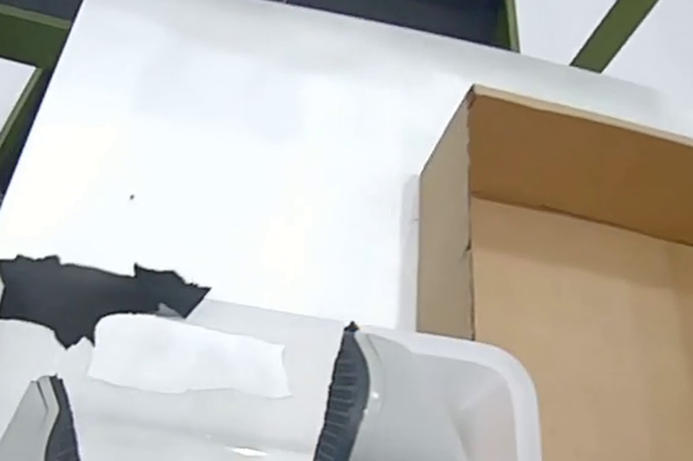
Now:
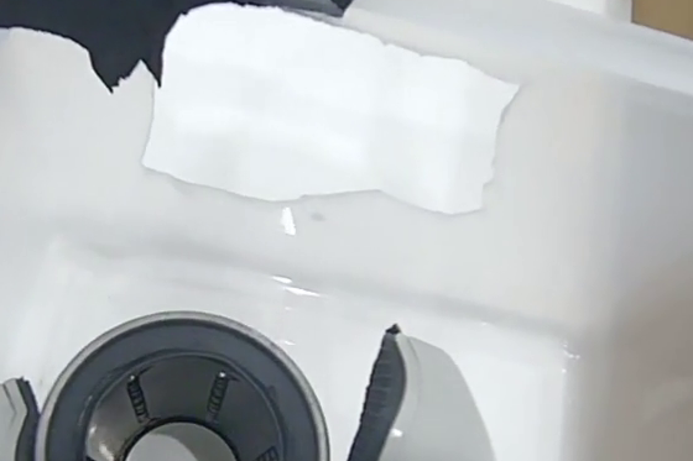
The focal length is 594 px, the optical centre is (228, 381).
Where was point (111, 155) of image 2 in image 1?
[66, 371]
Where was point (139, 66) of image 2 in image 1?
[82, 338]
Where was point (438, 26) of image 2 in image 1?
[234, 322]
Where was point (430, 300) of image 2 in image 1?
[284, 444]
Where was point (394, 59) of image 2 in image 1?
[216, 335]
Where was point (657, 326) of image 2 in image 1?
hidden
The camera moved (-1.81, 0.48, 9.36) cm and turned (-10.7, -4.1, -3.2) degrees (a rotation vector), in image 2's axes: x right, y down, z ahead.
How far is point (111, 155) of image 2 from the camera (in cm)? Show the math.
Same point in image 1: (66, 371)
Lens distortion: small
With the camera's turn undone = (66, 371) rotated by (10.7, 4.1, 3.2) degrees = (112, 252)
Parallax in y = 252 − 155 = 97 px
Pixels from centre = 252 − 381 = -129 px
Depth = (focal length × move down − pixels from centre × move ahead) / parallax = (594 × 0.48 − (-129) × 9.36) / 97 = (285.12 − (-1207.44)) / 97 = 1492.56 / 97 = 15.4 cm
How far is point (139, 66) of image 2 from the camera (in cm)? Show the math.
Same point in image 1: (82, 338)
Lens distortion: too large to triangulate
Depth by eye ≈ 11.7 cm
